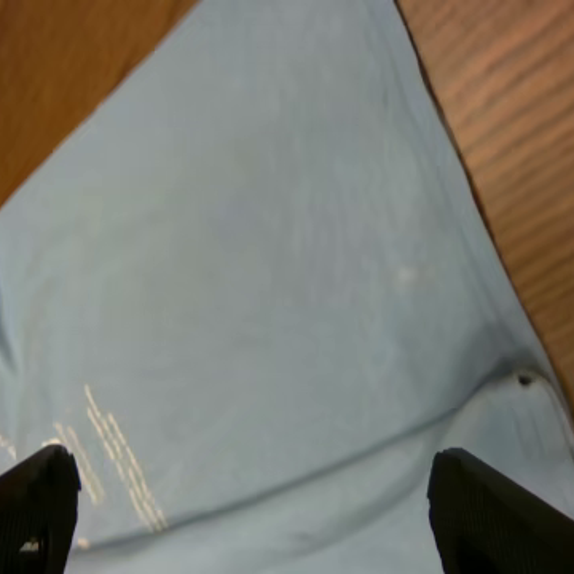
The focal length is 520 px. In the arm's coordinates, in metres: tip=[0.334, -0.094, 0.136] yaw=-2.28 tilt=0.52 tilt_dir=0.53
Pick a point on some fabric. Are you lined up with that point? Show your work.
Fabric: pixel (236, 321)
Spot straight below the gripper: (417, 289)
Gap right in the picture ≈ -0.090 m
Gap up in the picture ≈ -0.030 m
Picture right, in the arm's axes = (cos(yaw), sin(yaw)) = (cos(-2.28), sin(-2.28)) = (-0.651, -0.759)
Picture up, in the arm's axes = (-sin(yaw), cos(yaw)) = (0.759, -0.651)
Move = gap right × picture right + gap up × picture up = -0.090 × (-0.651, -0.759) + (-0.030) × (0.759, -0.651) = (0.036, 0.088) m
New position = tip + move = (0.334, -0.094) + (0.036, 0.088) = (0.370, -0.006) m
Distance to move = √(0.036² + 0.088²) = 0.095 m
Lined up (within 0.02 m)? 0.095 ≥ 0.02, so no
